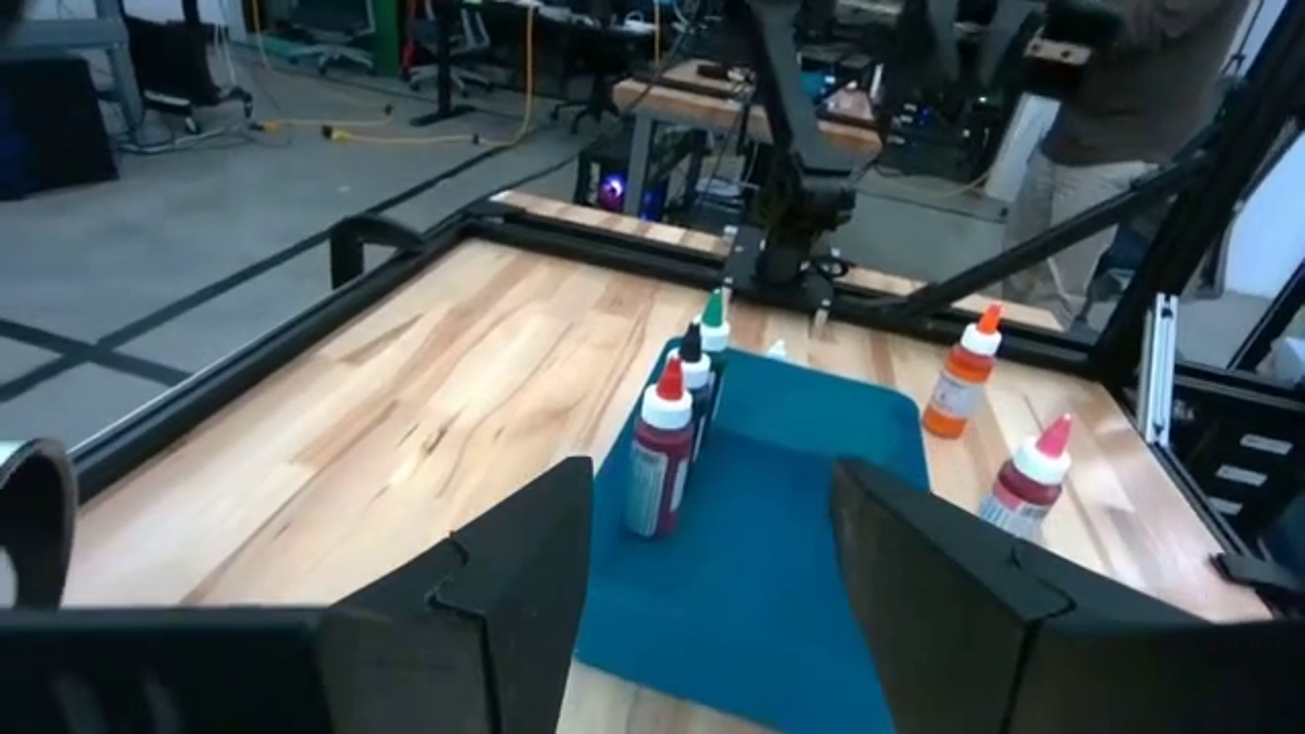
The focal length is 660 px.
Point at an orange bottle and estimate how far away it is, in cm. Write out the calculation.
Location: (971, 357)
Endpoints: (940, 434), (994, 305)
Apparent size = √((994 - 940)² + (434 - 305)²) = 140 px
Actual size ≈ 11.7 cm
Depth = focal length × actual size / apparent size = 660 × 11.7 / 140 = 55.2 cm
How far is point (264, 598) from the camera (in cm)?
33.7
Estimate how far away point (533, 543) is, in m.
0.074
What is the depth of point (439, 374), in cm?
53.3
